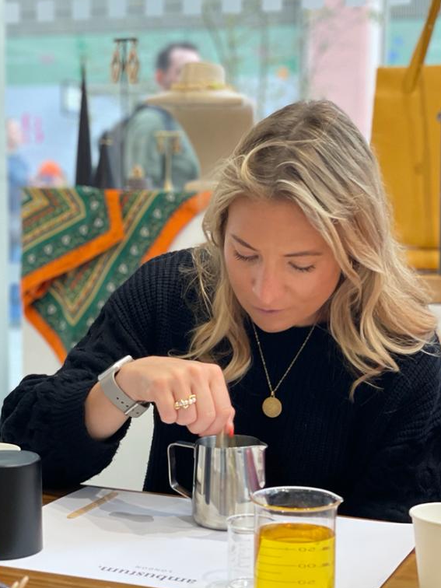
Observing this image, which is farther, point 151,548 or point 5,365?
point 5,365

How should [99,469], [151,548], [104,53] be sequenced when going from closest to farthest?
[151,548] → [99,469] → [104,53]

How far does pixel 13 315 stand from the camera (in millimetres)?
4032

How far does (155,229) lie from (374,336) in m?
1.47

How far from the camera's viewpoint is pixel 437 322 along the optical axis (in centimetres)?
159

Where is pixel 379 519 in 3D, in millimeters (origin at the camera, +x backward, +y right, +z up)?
(-1345, 209, -297)

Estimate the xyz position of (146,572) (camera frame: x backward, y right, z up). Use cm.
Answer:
(-105, -8, -29)

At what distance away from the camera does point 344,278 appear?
154 centimetres

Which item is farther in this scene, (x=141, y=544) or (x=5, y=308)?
(x=5, y=308)

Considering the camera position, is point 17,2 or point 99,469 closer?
point 99,469

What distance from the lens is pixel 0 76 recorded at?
3935 mm

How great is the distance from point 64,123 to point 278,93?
0.84 metres

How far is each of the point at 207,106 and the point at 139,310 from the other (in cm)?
144

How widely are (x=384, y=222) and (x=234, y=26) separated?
2.13 m

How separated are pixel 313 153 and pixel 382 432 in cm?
41

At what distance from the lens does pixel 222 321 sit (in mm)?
1572

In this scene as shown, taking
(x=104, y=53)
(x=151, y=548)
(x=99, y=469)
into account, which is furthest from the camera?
(x=104, y=53)

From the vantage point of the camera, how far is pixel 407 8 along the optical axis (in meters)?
3.24

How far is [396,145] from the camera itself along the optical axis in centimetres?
249

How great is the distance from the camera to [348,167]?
1464 millimetres

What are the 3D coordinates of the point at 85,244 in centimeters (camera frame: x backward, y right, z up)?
(-295, -38, 14)

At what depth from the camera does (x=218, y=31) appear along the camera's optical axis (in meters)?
3.51

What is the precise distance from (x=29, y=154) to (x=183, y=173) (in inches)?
32.4
